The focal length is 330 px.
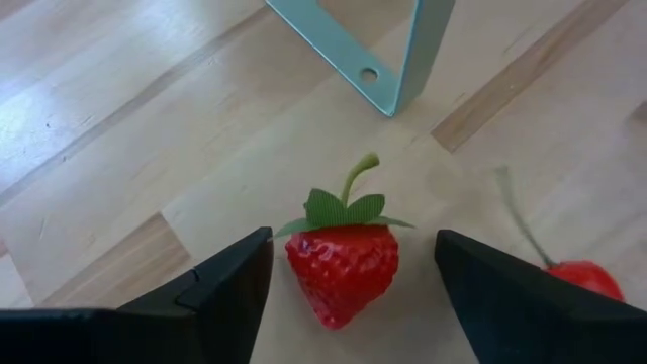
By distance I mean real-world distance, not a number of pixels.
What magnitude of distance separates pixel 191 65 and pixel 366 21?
7.6 cm

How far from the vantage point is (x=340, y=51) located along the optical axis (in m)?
0.133

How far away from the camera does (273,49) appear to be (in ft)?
0.447

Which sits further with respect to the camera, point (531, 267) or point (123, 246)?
point (123, 246)

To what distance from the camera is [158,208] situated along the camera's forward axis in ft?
0.392

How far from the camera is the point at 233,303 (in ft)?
0.239

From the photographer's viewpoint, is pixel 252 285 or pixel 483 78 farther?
pixel 483 78

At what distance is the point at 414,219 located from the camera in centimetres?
11.2

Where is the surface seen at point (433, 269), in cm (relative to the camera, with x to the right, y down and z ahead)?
(3.5, 2.8, 10.7)

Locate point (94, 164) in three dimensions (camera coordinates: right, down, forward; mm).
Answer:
(-91, -8, 127)

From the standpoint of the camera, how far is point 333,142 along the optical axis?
0.122m

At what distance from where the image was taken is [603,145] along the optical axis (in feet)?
0.380

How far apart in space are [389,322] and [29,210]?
13.8 centimetres

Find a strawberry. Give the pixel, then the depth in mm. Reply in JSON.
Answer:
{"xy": [343, 265], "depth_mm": 83}

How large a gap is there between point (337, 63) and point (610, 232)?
11.3 centimetres

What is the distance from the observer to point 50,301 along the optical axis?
0.113 metres

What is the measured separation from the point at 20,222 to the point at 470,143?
0.170 metres
